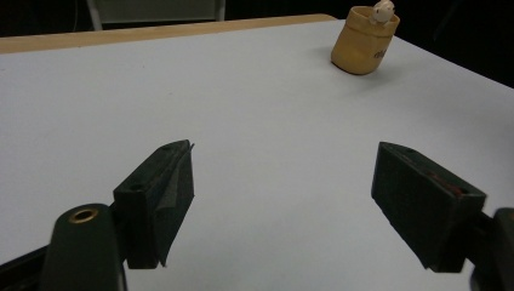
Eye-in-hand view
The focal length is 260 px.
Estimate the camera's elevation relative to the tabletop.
17.1 cm
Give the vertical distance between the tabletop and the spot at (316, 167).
0.0 cm
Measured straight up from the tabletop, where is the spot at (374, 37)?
6.0 cm
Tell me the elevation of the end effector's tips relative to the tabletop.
9.0 cm
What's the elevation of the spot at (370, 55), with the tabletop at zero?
3.5 cm
